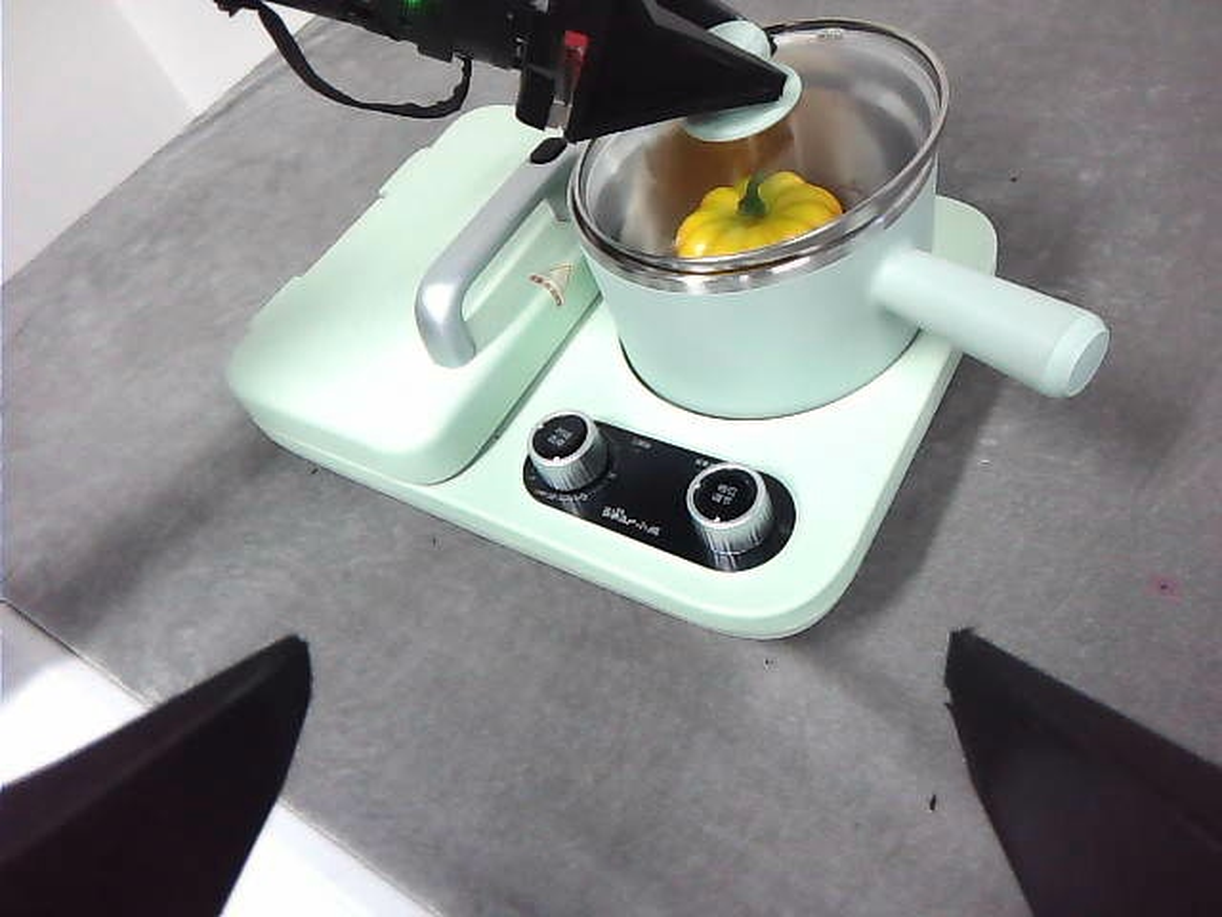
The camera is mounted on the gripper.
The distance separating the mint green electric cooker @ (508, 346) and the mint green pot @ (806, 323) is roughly 6.1 inches.
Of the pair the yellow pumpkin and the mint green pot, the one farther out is the yellow pumpkin.
